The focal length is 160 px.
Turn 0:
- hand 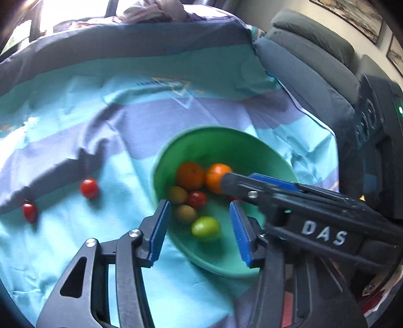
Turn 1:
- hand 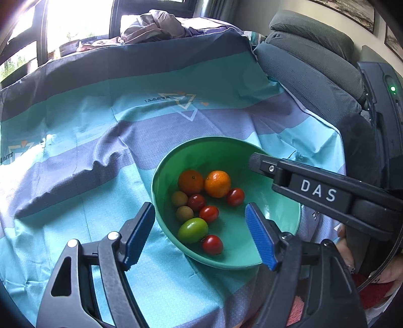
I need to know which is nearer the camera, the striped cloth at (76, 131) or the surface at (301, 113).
Looks like the striped cloth at (76, 131).
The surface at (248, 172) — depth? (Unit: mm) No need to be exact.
272 millimetres from the camera.
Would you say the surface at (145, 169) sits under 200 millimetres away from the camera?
nope
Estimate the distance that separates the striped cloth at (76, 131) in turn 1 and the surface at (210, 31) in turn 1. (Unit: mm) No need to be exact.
Around 576 millimetres, point to point.
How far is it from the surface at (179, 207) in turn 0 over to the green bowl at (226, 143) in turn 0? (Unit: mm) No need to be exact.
My estimate is 123 millimetres.
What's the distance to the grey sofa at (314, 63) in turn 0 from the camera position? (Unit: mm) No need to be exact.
Its depth is about 513 millimetres.
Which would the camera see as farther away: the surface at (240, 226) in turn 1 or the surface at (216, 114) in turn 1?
That would be the surface at (216, 114) in turn 1.
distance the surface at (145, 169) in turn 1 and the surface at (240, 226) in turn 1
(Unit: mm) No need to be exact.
Just about 196 millimetres.
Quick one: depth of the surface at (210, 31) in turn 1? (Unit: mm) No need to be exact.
I'd estimate 431 millimetres.
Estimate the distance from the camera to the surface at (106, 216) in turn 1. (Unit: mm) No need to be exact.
Roughly 202 millimetres from the viewpoint.
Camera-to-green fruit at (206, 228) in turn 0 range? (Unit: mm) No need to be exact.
165 millimetres or so.
